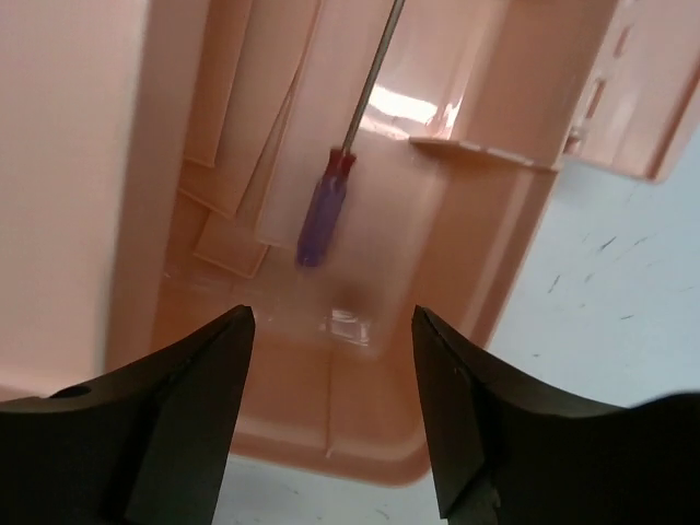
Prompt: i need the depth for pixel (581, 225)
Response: Somewhere near 29.0 cm.

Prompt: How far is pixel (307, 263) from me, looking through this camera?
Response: Its depth is about 28.4 cm.

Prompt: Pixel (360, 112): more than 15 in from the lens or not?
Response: no

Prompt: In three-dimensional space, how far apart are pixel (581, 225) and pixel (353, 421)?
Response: roughly 20.0 cm

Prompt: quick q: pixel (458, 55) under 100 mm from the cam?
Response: no

